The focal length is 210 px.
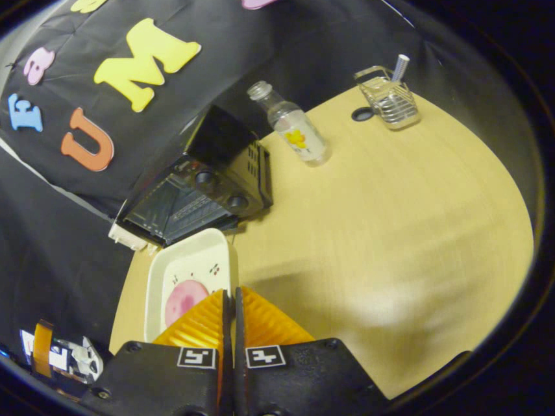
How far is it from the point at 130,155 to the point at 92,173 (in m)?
0.278

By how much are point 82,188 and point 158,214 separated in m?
0.708

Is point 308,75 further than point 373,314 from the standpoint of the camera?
Yes

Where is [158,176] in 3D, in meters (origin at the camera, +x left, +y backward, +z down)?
(0.193, -0.300, -0.061)

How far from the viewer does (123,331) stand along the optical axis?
1.633ft

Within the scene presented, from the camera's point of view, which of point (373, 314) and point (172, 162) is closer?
point (373, 314)

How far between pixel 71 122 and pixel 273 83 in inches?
32.05

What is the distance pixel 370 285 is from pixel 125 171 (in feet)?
3.066

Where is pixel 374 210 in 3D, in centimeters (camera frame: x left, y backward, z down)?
(-13.3, -26.4, 0.4)

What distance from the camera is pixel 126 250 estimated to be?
82.9 cm

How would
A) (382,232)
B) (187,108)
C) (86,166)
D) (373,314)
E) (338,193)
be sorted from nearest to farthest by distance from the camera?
(373,314)
(382,232)
(338,193)
(187,108)
(86,166)

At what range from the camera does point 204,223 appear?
44.2cm

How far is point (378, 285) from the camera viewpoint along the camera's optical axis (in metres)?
0.203

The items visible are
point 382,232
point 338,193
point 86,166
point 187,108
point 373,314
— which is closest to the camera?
point 373,314

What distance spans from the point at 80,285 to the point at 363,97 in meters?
1.650

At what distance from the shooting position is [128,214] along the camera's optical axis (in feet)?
1.306

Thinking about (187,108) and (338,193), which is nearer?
(338,193)

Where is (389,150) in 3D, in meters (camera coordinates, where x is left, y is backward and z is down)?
(-0.188, -0.296, -0.102)

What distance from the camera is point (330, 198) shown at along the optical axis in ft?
1.060

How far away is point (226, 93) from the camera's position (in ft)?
1.735

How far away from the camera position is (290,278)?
28.2cm

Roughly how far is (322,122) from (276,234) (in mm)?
314

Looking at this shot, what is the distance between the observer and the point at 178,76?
0.464 metres
